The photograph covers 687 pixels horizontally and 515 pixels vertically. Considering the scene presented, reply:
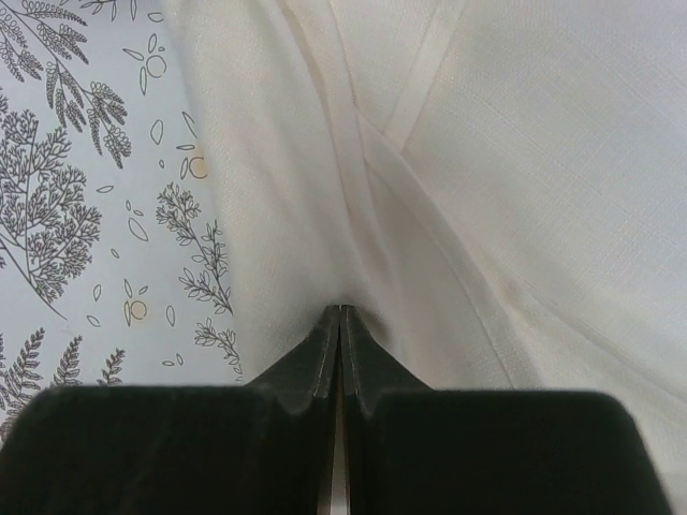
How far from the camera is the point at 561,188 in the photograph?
0.138 m

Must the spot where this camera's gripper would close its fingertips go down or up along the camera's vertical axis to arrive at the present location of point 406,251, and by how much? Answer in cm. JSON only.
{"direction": "up", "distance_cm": 2.3}

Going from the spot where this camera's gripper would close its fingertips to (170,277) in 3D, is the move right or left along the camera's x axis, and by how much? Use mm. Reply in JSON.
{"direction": "left", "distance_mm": 67}

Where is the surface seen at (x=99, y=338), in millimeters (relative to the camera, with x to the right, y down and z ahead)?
(-101, 32, 173)

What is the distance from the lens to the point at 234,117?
14.6cm

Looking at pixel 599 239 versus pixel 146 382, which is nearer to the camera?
pixel 599 239

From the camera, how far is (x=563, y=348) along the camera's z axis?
5.60 inches

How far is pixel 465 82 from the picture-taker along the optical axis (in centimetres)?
13.8

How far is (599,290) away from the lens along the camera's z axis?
0.139m

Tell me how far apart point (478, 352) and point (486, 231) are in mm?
42

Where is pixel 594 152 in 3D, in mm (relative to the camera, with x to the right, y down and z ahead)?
(82, -36, 136)

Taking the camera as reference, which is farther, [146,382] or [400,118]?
[146,382]

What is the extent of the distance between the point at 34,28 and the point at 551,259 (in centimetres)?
21.1

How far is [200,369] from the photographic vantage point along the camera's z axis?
16.7 cm

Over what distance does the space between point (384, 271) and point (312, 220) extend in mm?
30

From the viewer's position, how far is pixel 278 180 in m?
0.146

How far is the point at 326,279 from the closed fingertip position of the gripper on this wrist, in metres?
0.014

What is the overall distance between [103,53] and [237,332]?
0.119m

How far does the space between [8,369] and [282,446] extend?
19.9cm

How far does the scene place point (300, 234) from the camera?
14.7 centimetres

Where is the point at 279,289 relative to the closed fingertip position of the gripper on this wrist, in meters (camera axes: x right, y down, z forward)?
(-0.022, -0.010, 0.002)

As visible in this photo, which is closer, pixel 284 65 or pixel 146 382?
pixel 284 65

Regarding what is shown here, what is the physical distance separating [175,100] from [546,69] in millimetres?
131

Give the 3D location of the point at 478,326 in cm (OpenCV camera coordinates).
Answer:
(4.6, 2.2, 14.4)

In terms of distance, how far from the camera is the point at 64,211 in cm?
16.9
